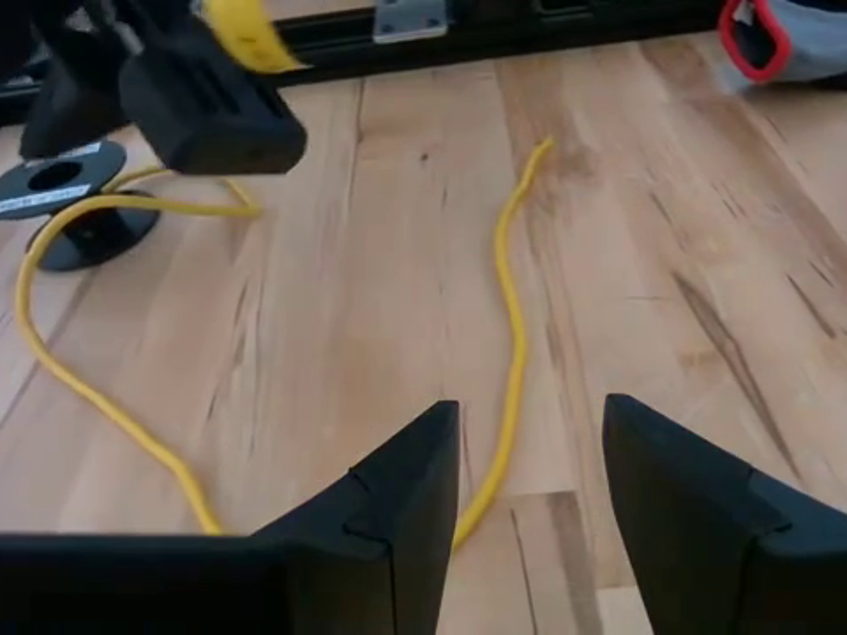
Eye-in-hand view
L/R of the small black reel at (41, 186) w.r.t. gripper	Left
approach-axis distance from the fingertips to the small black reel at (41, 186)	18.8 cm
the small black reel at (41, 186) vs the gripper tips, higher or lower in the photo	Higher
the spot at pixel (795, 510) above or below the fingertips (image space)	Below
